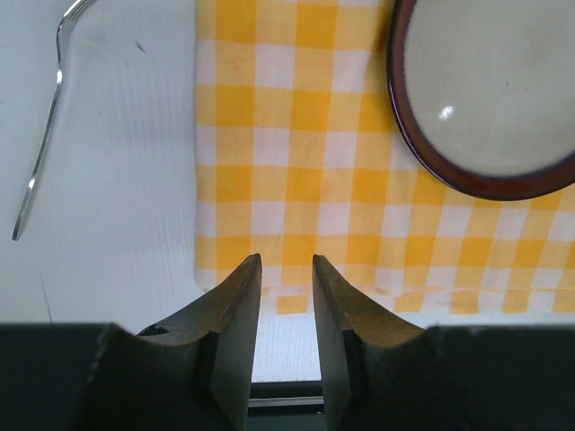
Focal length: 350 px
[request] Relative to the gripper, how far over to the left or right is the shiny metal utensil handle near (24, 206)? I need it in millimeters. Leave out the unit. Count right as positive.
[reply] -179
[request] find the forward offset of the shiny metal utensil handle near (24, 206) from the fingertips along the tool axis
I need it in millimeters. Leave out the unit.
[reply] 76
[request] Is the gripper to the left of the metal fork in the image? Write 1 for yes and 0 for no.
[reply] 0
